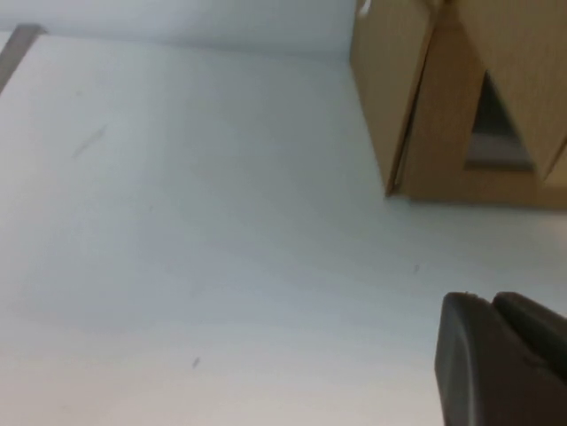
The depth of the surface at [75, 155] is 450mm.
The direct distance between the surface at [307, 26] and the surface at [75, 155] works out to 287mm.
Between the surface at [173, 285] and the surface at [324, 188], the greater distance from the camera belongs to the surface at [324, 188].
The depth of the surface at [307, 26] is 584mm.
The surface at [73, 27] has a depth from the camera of 576mm.
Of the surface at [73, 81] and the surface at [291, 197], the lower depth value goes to the surface at [291, 197].
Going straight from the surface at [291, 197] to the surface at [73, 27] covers 326mm.
